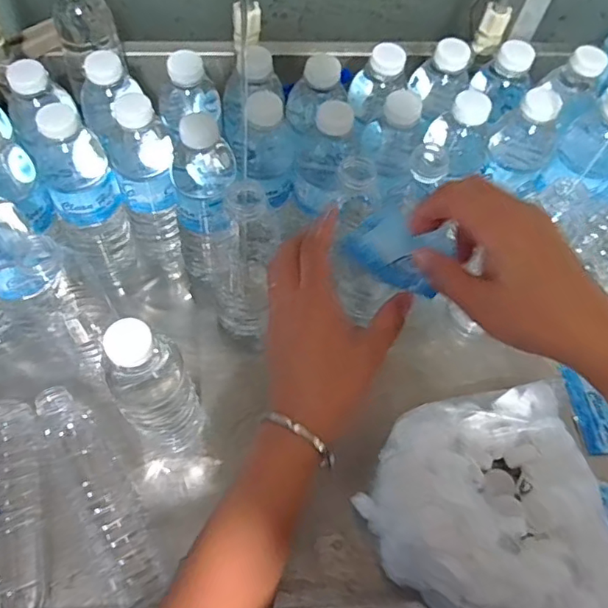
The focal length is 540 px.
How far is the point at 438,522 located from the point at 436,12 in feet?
2.034

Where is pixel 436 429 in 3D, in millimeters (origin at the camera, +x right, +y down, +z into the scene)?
(122, 116, 507)

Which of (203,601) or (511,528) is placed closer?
(203,601)

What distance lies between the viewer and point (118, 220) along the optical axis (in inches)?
22.53

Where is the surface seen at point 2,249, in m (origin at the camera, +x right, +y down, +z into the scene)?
(-0.260, -0.047, 0.455)

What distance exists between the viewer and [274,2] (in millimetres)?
690

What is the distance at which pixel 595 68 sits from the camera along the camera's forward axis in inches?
20.13

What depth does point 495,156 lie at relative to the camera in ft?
1.731

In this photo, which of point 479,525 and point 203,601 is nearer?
point 203,601

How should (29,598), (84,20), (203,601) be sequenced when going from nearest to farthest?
1. (203,601)
2. (29,598)
3. (84,20)

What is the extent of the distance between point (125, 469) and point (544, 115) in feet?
1.587

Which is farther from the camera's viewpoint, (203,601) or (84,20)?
(84,20)

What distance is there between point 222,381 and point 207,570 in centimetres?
25.5

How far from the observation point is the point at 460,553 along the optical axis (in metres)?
0.445

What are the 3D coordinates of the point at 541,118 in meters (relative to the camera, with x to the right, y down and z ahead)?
(0.205, -0.160, 0.482)

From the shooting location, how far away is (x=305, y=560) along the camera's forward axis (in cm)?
48.0

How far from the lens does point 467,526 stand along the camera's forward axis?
1.492 ft

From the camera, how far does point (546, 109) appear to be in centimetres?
48.0

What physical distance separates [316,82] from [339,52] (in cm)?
17.6

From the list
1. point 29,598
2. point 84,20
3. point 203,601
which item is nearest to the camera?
point 203,601

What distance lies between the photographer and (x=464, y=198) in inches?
12.51

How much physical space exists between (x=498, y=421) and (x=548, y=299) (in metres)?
0.256

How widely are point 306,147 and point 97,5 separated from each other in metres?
0.259
